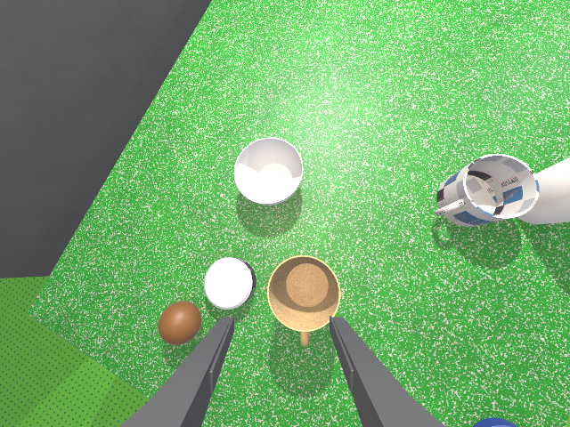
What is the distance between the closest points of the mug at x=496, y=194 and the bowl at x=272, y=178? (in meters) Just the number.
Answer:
0.216
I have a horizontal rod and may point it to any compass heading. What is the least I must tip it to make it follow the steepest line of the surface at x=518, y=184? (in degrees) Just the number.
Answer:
90
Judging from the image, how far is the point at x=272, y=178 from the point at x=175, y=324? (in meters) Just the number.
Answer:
0.291
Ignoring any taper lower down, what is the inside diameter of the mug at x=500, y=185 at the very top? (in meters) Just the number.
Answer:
0.088
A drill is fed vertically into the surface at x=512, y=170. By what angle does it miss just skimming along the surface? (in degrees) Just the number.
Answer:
0
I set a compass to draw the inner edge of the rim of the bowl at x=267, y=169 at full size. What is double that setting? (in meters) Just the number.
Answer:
0.114
